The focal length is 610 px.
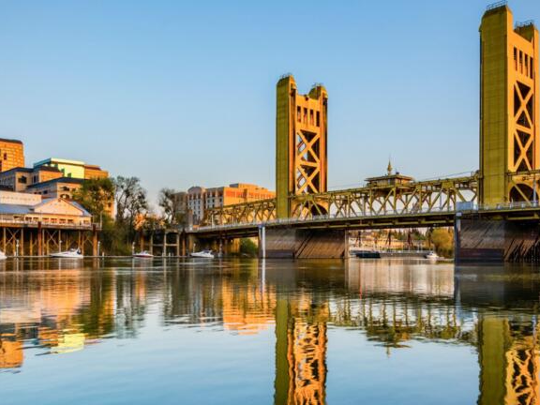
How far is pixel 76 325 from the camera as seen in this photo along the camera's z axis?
60.8ft

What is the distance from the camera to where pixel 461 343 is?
51.9ft

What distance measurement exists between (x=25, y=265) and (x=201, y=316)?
53545 mm

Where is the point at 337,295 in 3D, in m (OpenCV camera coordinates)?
(3.32, 4.62, 29.92)

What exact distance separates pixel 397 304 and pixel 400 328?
7.36 metres

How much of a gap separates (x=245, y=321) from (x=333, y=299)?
27.8ft

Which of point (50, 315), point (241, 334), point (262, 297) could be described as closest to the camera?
point (241, 334)

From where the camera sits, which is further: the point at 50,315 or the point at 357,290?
the point at 357,290

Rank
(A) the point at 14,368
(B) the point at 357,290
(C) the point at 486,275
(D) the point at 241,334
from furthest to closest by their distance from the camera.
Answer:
(C) the point at 486,275 > (B) the point at 357,290 > (D) the point at 241,334 > (A) the point at 14,368

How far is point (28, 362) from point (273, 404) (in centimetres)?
607

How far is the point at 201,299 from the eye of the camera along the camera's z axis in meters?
27.6

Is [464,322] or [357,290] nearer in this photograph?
[464,322]

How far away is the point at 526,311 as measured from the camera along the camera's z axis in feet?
75.2

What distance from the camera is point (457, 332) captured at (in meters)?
17.7

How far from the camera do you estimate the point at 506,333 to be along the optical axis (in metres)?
17.4

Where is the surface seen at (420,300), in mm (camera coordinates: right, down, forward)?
(6879, 4480, 27528)

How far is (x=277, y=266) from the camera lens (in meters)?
75.5

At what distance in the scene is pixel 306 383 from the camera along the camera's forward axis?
38.0ft

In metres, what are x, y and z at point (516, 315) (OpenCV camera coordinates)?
(8.87, 4.07, 21.64)

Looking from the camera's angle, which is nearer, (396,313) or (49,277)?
(396,313)

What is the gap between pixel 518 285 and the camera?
38.0 meters

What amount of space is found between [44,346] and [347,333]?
26.8ft

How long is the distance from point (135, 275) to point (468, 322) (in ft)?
113
